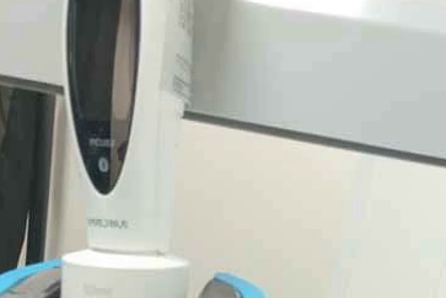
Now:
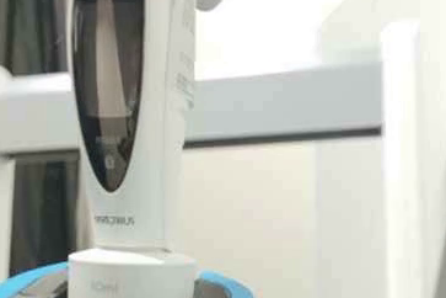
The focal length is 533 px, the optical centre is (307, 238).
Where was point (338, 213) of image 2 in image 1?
[386, 202]
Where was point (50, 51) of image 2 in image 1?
out of view
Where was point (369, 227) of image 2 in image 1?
[435, 252]
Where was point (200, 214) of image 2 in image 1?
hidden
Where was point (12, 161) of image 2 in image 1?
out of view
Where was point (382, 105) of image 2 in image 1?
out of view
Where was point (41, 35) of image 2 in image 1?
out of view
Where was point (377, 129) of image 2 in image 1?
out of view
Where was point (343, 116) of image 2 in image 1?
out of view
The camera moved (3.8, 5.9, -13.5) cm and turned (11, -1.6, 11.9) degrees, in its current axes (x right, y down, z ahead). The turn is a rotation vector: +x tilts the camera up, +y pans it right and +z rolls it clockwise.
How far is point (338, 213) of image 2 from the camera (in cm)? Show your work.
In image 1: (386, 202)
Lens distortion: small
Corrected for the turn = (386, 202) rotated by (-11, 1.6, -11.9) degrees = (403, 287)
Disparity in y = 287 − 213 = 74 px
Pixels from centre = 287 − 238 = 49 px
Depth = (focal length × move down − pixels from centre × move ahead) ÷ disparity = (533 × 5.9 − 49 × (-13.5)) ÷ 74 = (3144.7 − (-661.5)) ÷ 74 = 3806.2 ÷ 74 = 51.4 cm
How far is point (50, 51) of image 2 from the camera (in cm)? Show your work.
In image 1: out of view, so can't triangulate
Depth by eye ≈ 126.0 cm
